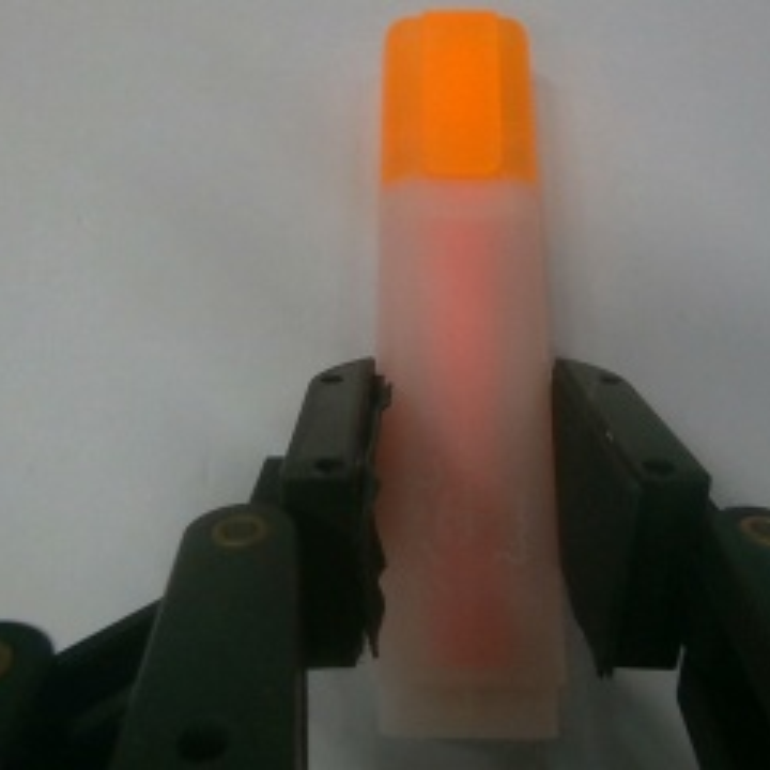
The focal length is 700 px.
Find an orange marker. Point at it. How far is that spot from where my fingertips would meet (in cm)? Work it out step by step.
Where the fingertips would meet: at (448, 425), depth ≈ 11.2 cm
Orange marker: at (473, 649), depth ≈ 8.4 cm
Ahead = object depth - fingertip depth = 8.4 - 11.2 = -2.8 cm
Right of the fingertips ≈ 0.1 cm
Down from the fingertips ≈ 2.5 cm
Straight-line distance = √(ahead² + right² + down²) = √((-2.8)² + 0.1² + 2.5²) = 3.8 cm
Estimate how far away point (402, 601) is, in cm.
8.5
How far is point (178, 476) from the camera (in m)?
0.110
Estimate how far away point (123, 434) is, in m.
0.112
